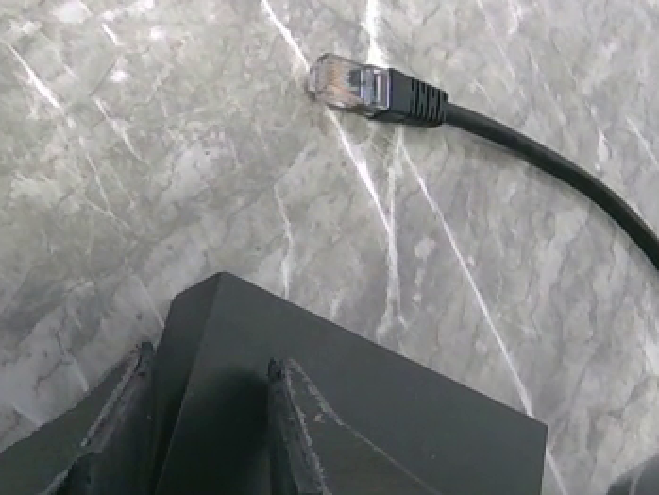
* **depth at point (267, 142):** 20.0cm
* **which nearer point (129, 227) vs point (406, 51):** point (129, 227)
* **nearest to cam (point (633, 452)|point (418, 418)):** point (418, 418)
